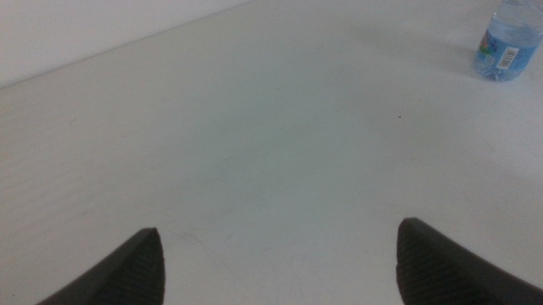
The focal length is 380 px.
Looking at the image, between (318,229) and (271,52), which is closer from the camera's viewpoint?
(318,229)

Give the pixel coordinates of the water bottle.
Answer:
(509, 42)

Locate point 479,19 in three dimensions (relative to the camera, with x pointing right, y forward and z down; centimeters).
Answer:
(34.3, 63.7, -22.0)

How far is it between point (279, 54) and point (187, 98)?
0.16m

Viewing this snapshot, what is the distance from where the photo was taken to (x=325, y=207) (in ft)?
1.35

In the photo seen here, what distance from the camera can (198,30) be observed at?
0.64 m

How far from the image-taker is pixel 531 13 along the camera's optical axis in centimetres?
42.9

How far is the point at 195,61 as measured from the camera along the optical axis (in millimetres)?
589

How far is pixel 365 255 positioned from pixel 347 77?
0.28m

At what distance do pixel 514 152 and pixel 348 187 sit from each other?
200 millimetres

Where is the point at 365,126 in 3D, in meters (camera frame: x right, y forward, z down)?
(0.118, 0.486, -0.032)

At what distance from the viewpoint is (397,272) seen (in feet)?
0.39

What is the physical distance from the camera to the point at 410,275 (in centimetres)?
11.0

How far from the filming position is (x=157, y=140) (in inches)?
19.17

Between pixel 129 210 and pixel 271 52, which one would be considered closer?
pixel 129 210

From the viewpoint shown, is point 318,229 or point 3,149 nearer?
point 318,229

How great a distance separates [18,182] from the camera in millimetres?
451

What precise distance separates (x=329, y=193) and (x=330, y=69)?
22.3 centimetres
